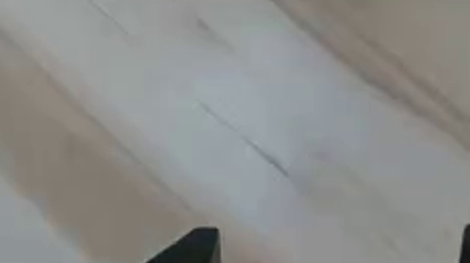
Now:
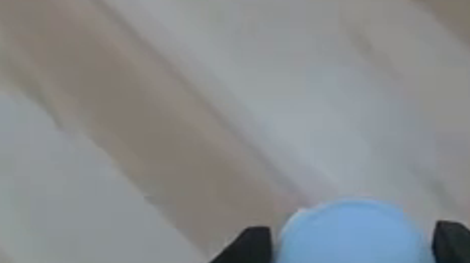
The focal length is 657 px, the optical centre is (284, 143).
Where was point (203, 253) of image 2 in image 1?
[55, 223]
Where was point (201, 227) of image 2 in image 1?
[53, 199]
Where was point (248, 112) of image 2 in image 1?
[96, 92]
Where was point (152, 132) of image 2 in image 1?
[6, 113]
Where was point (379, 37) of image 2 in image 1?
[218, 21]
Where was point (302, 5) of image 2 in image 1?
out of view
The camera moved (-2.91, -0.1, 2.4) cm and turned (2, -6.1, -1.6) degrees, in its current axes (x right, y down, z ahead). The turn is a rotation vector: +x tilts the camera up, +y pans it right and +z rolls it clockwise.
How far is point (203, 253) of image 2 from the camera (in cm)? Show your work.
Match in image 1: (55, 223)
Lens distortion: small
Corrected for the turn = (55, 223) rotated by (-2, 6.1, 1.6) degrees = (128, 238)
Shift in x = 128 − 203 = -75 px
Pixels from centre = 128 − 284 = -156 px
Depth = (focal length × move right − pixels from centre × move ahead) ÷ shift = (657 × (-2.91) − (-156) × 2.4) ÷ (-75) = (-1911.87 − (-374.4)) ÷ (-75) = -1537.47 ÷ (-75) = 20.5 cm
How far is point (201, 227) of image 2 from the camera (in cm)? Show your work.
Match in image 1: (53, 199)
Lens distortion: small
Corrected for the turn = (53, 199) rotated by (-2, 6.1, 1.6) degrees = (127, 215)
Shift in x = 127 − 201 = -74 px
Pixels from centre = 127 − 284 = -157 px
Depth = (focal length × move right − pixels from centre × move ahead) ÷ shift = (657 × (-2.91) − (-157) × 2.4) ÷ (-74) = (-1911.87 − (-376.8)) ÷ (-74) = -1535.07 ÷ (-74) = 20.7 cm
